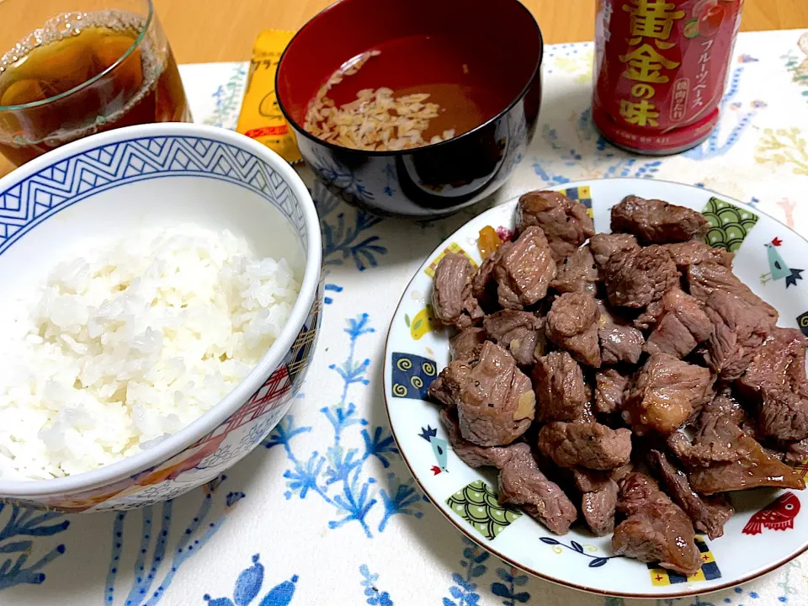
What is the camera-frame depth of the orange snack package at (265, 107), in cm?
37.6
